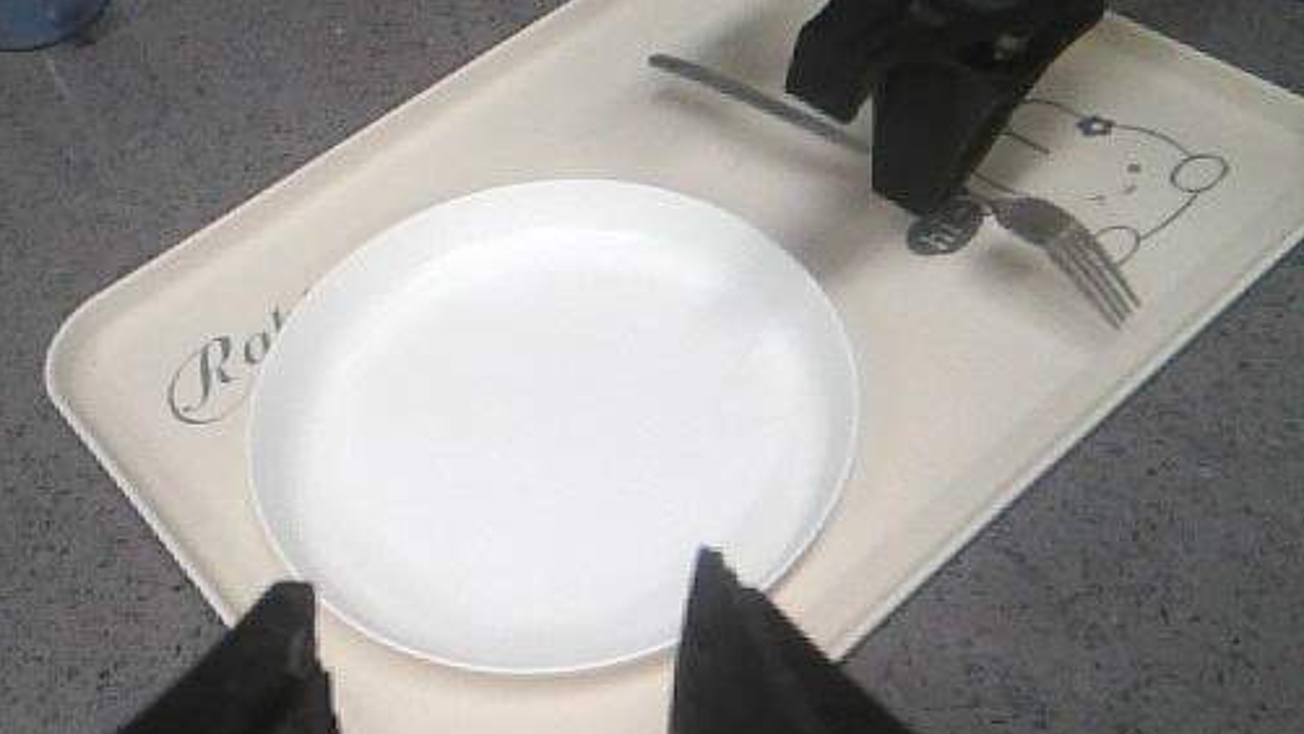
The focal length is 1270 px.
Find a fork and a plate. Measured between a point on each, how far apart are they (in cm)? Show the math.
Fork: pixel (1047, 227), depth ≈ 39.8 cm
Plate: pixel (560, 386), depth ≈ 40.5 cm
Gap across the image ≈ 15.8 cm
Depth gap = 40.5 - 39.8 = 0.7 cm
Straight-line distance = √(gap across the image² + depth gap²) = √(15.8² + 0.7²) = 15.8 cm
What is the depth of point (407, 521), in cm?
38.2
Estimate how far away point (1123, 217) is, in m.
0.420
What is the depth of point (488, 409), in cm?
40.3
